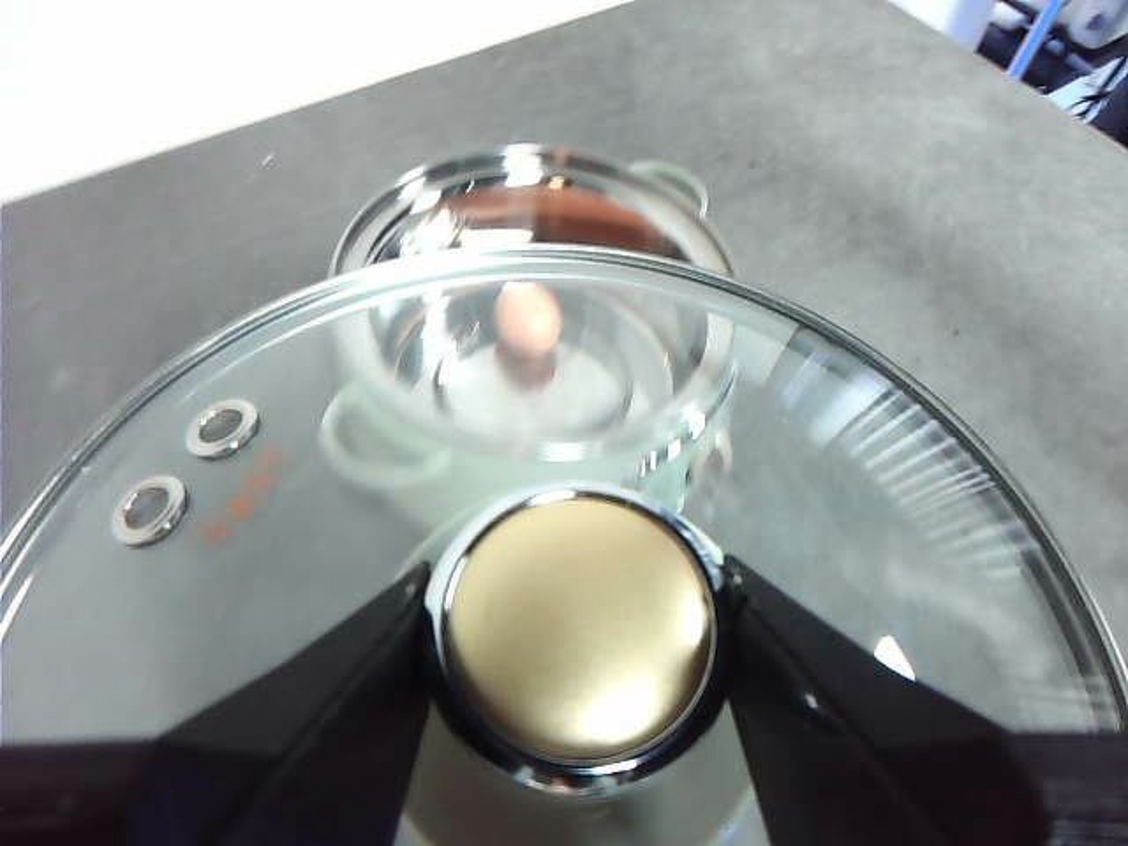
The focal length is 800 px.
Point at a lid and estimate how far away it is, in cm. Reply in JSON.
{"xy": [808, 439], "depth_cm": 21.6}
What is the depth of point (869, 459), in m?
0.206
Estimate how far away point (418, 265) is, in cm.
21.3
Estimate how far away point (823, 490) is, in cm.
21.4
